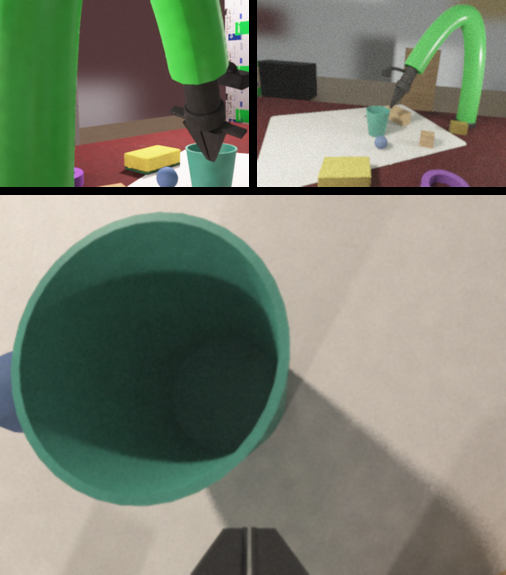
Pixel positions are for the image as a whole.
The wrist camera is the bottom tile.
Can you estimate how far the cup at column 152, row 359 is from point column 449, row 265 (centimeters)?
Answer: It's about 14.8cm.
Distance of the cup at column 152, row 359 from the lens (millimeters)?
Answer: Its depth is about 194mm.
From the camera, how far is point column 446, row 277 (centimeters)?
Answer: About 20.0cm.
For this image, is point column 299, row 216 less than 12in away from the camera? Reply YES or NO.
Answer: YES.
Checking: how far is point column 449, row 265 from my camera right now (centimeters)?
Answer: About 20.0cm.
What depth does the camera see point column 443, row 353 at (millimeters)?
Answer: 194mm or so.
